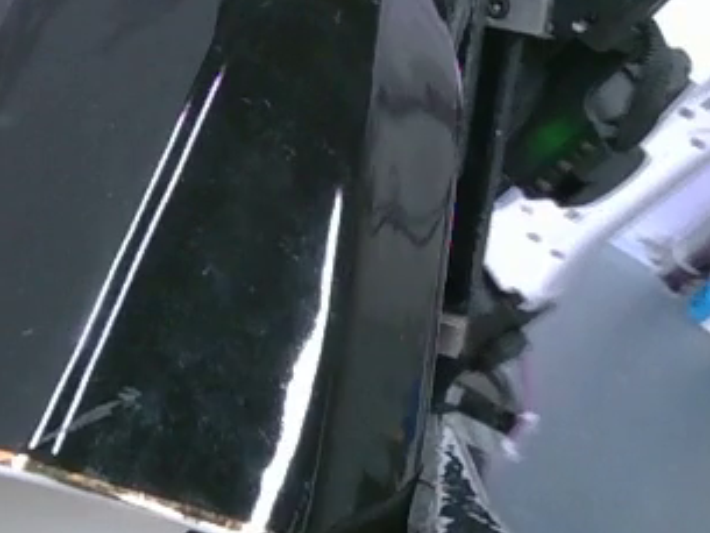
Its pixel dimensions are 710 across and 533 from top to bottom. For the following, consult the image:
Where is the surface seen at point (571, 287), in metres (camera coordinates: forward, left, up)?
(0.905, -0.199, -0.019)

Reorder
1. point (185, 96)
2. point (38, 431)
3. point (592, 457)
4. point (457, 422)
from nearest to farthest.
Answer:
point (38, 431) < point (185, 96) < point (457, 422) < point (592, 457)

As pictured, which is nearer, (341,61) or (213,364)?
(213,364)

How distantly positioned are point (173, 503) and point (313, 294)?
27 mm

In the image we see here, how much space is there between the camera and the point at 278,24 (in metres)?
0.12

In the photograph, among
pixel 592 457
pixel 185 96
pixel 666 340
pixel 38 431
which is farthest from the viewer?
pixel 666 340

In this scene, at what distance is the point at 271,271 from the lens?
0.10m

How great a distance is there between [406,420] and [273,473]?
0.02 meters

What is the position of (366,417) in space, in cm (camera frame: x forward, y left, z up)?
(10.5, -0.1, -1.6)

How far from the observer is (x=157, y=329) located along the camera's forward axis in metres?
0.10

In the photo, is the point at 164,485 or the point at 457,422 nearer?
the point at 164,485

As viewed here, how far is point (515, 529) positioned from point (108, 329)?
67.2 cm

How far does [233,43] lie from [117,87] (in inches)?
0.56

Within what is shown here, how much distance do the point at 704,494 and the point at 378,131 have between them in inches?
31.91

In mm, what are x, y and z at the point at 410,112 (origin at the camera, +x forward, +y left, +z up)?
(130, -7, 20)

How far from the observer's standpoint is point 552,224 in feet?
1.97

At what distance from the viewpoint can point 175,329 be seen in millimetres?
97

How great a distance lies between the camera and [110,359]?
0.09 meters

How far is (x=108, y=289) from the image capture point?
9.7 cm

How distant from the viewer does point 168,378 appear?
95mm

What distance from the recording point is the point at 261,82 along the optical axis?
0.379 ft

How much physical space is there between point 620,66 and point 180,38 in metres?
0.22
